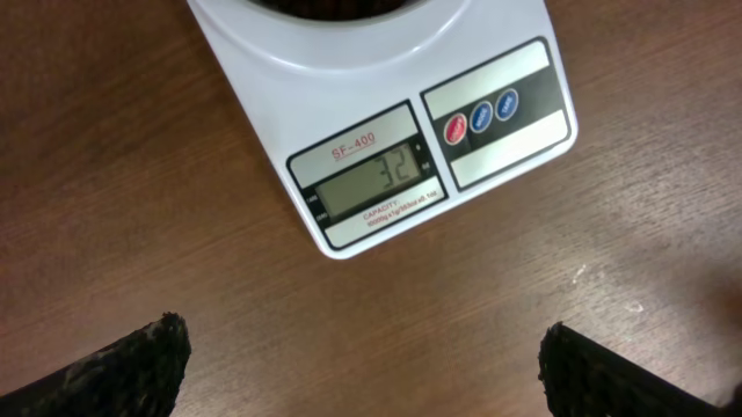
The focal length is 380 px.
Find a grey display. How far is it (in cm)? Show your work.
Location: (383, 174)
Endpoints: (323, 202), (414, 159)
Apparent size = sqrt((414 - 323)**2 + (202 - 159)**2) = 101 px
True size ~ 5.1 cm
Depth = focal length * true size / apparent size = 380 * 5.1 / 101 = 19.2 cm
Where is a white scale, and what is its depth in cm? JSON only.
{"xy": [408, 102], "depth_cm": 18.2}
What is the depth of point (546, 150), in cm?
19.9
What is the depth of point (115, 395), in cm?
7.4
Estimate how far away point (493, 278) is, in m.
0.225
